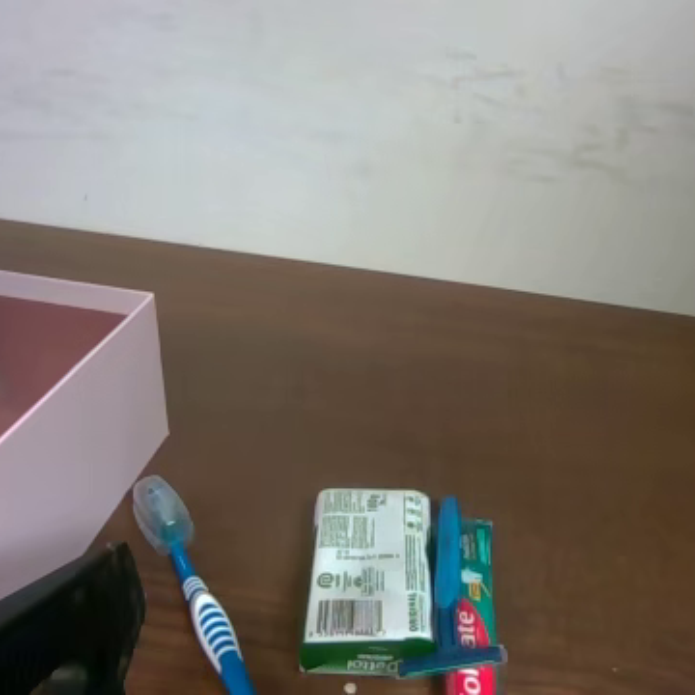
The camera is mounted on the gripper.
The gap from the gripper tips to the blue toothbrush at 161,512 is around 9 inches.
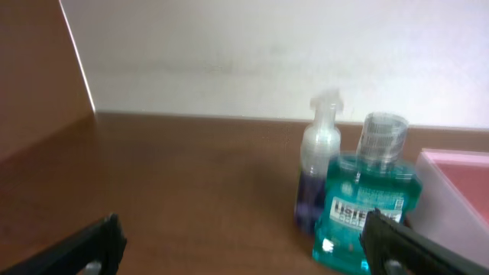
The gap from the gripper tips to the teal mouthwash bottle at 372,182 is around 6 inches.
